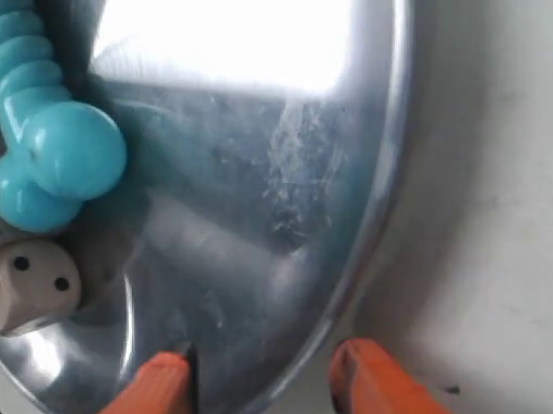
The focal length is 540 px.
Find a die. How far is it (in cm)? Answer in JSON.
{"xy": [28, 280], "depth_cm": 19.1}
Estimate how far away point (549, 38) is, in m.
0.105
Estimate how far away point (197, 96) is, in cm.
15.7
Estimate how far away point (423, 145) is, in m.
0.123
